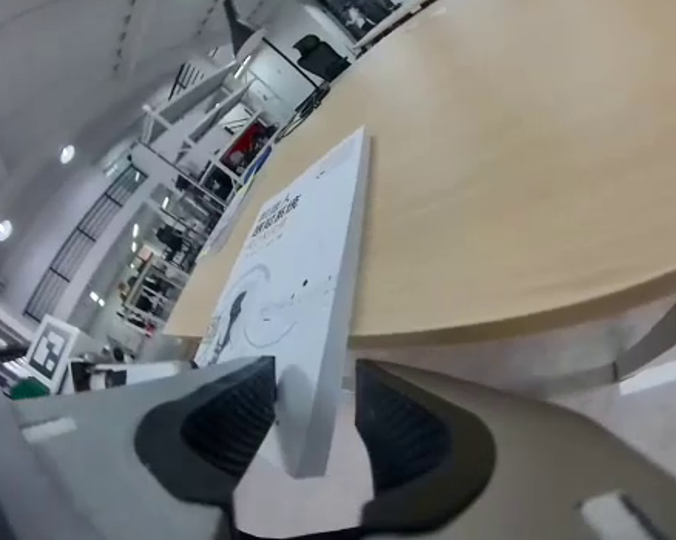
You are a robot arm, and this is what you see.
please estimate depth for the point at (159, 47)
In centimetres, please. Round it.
186 centimeters

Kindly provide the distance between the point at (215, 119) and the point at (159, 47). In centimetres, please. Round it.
159 centimeters

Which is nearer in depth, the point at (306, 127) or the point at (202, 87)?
the point at (306, 127)

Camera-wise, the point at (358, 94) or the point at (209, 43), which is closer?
the point at (358, 94)

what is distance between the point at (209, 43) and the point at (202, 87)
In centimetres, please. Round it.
184 centimeters

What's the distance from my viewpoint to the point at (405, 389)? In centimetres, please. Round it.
8 centimeters

